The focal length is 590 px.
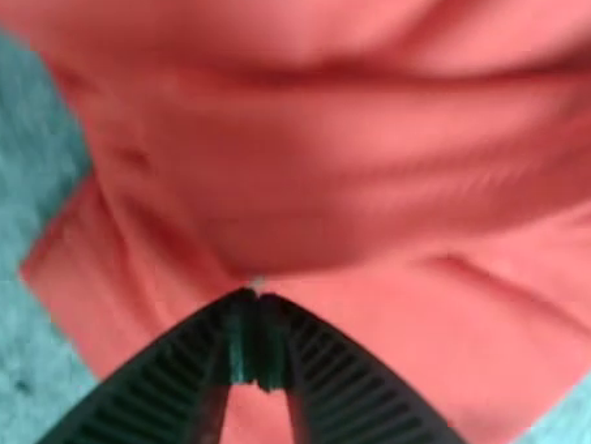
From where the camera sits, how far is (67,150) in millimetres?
143

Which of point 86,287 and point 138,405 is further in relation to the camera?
point 86,287

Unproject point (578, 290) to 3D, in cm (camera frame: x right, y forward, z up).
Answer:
(7.0, 14.3, -1.7)

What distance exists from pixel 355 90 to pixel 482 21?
0.115 ft

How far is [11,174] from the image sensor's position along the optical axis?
0.144m

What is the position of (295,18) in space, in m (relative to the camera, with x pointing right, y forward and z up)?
(0.000, 0.140, 0.049)

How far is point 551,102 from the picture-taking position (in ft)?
0.444

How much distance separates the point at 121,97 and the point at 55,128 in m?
0.017

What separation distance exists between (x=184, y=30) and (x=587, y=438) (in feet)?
0.471

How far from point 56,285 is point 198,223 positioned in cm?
3.8

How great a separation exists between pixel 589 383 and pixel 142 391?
0.112m

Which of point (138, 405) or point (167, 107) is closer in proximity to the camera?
point (138, 405)

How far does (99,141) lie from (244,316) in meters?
0.059

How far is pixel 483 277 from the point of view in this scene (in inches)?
5.44

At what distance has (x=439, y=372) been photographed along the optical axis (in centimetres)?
14.3

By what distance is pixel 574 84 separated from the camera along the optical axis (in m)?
0.135

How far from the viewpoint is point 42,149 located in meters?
0.143

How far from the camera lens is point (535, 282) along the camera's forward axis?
140 mm

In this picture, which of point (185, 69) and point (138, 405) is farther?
point (185, 69)

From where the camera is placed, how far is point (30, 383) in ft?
0.488

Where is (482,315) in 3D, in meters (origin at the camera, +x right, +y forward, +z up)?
(0.046, 0.142, -0.023)
